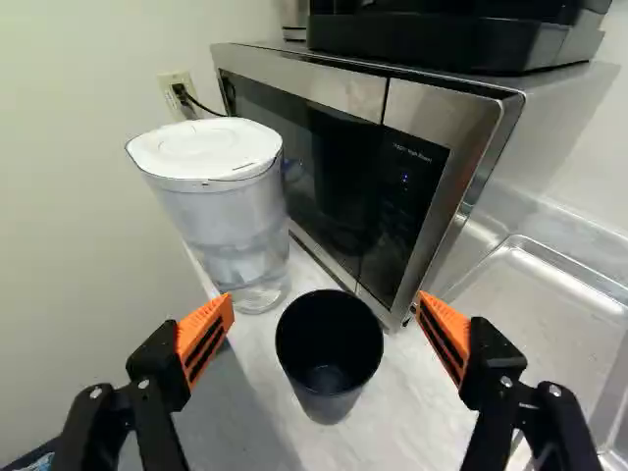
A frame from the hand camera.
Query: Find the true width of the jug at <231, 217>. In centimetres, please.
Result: The jug at <231, 217>: about 12.8cm.
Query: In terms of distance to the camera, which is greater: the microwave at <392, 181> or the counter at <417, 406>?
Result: The counter, by depth.
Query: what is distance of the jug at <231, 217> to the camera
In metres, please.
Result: I'd say 0.232m.
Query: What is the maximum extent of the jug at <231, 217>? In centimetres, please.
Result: Roughly 25.0cm.
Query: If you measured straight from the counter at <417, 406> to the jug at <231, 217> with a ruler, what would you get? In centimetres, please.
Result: About 31.7cm.
